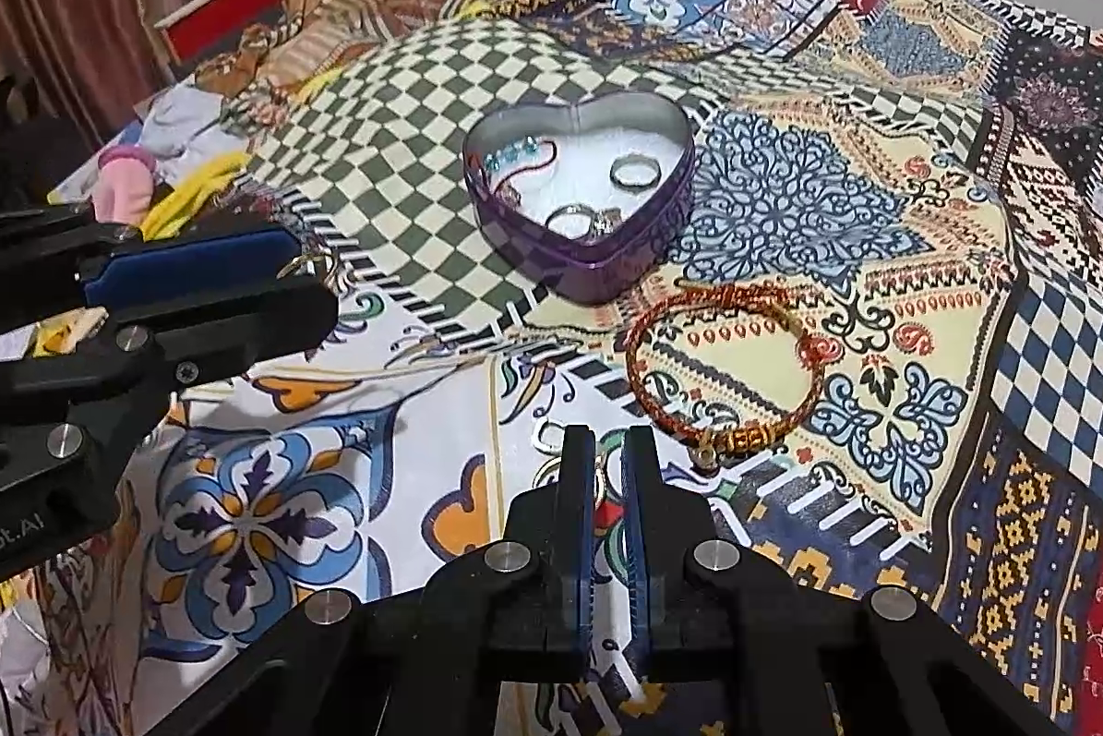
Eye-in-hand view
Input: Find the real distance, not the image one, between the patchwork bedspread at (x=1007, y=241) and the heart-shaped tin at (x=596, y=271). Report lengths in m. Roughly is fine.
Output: 0.19 meters.
